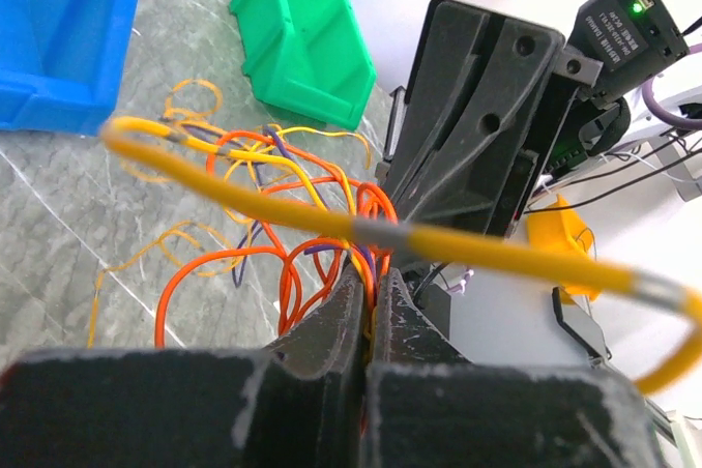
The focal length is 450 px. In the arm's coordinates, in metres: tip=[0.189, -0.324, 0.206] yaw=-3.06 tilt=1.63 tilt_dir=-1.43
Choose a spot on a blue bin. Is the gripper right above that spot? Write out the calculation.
Blue bin: at (44, 20)
Spot straight below the gripper: (150, 423)
Error right in the picture ≈ -0.169 m
Error up in the picture ≈ 0.208 m
Picture right, in the arm's axes = (cos(yaw), sin(yaw)) = (cos(-3.06), sin(-3.06)) = (-0.997, -0.082)
Picture up, in the arm's axes = (-sin(yaw), cos(yaw)) = (0.082, -0.997)
Move = error right × picture right + error up × picture up = -0.169 × (-0.997, -0.082) + 0.208 × (0.082, -0.997) = (0.186, -0.194) m
Target = tip + move = (0.189, -0.324) + (0.186, -0.194) = (0.375, -0.518) m
Length of the move = √(0.186² + (-0.194)²) = 0.269 m
Lined up (within 0.02 m)? 0.269 ≥ 0.02, so no
